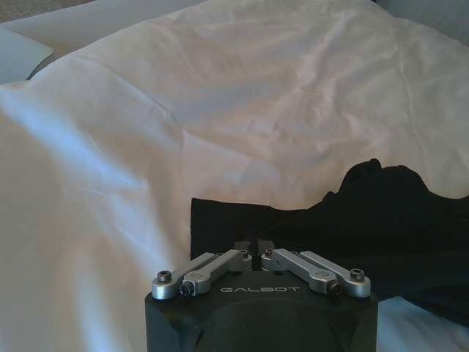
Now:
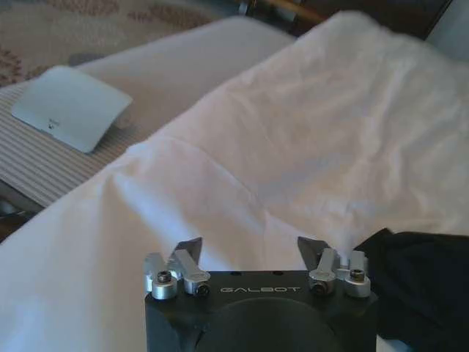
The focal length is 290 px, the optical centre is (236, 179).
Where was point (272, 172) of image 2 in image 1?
[193, 95]
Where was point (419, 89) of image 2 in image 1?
[360, 33]
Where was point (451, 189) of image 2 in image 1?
[384, 114]
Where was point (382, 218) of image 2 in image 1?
[311, 137]
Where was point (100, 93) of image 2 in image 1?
[14, 43]
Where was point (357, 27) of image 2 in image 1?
out of view
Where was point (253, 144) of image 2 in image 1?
[172, 69]
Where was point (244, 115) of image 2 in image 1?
[163, 43]
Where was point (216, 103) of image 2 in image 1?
[132, 31]
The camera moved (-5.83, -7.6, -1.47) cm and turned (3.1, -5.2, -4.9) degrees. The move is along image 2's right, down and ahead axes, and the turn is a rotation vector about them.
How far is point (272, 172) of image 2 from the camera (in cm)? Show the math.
In image 1: (193, 95)
Lens distortion: small
Corrected for the turn = (193, 95) rotated by (-3.1, 5.2, 4.9) degrees = (226, 110)
Disparity in y = 110 - 172 = -62 px
Pixels from centre = 110 - 179 = -69 px
Depth = (focal length * move down - pixels from centre * move ahead) / disparity = (290 * (-7.6) - (-69) * (-1.47)) / (-62) = (-2204 - 101.43) / (-62) = -2305.43 / (-62) = 37.2 cm
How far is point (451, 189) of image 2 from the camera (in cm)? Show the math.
In image 1: (384, 114)
Lens distortion: small
Corrected for the turn = (384, 114) rotated by (-3.1, 5.2, 4.9) degrees = (422, 142)
Disparity in y = 142 - 189 = -47 px
Pixels from centre = 142 - 179 = -37 px
Depth = (focal length * move down - pixels from centre * move ahead) / disparity = (290 * (-7.6) - (-37) * (-1.47)) / (-47) = (-2204 - 54.39) / (-47) = -2258.39 / (-47) = 48.1 cm
